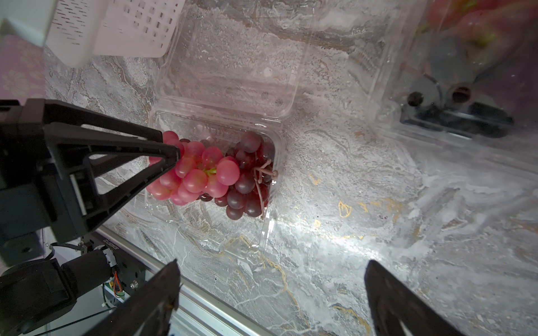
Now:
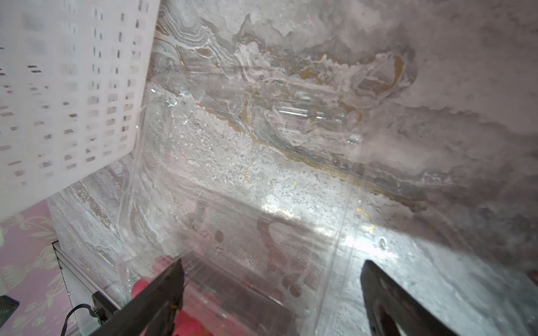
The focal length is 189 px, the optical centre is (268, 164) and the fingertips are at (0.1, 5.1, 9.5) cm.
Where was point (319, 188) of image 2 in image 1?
[298, 53]
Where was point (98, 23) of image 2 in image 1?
out of view
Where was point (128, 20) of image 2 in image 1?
out of view
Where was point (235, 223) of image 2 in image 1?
[239, 98]
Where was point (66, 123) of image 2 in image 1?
out of view
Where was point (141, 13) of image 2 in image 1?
out of view
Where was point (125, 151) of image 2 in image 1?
[160, 52]
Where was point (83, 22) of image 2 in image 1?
out of view
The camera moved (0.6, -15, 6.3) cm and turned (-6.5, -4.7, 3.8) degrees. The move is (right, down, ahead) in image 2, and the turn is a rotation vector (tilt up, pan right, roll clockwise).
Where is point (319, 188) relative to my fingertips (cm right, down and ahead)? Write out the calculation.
In image 1: (298, 53)
Lens distortion: small, but non-square pixels can throw off triangulation
Depth by eye: about 12.3 cm
Right of the camera: about 3.3 cm
Down from the camera: about 1.4 cm
From the fingertips = (right, down, depth) - fingertips = (3.3, 1.4, 12.3) - (0.1, 5.1, 9.5) = (3.2, -3.7, 2.8) cm
Is that point where the fingertips would close? no
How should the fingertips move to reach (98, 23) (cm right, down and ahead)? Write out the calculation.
In image 1: out of view, so can't triangulate
Depth by eye: about 10.9 cm
Right of the camera: about -9.9 cm
Down from the camera: about -7.6 cm
From the fingertips = (right, down, depth) - fingertips = (-9.9, -7.6, 10.9) - (0.1, 5.1, 9.5) = (-10.0, -12.7, 1.4) cm
Is that point where the fingertips would close? no
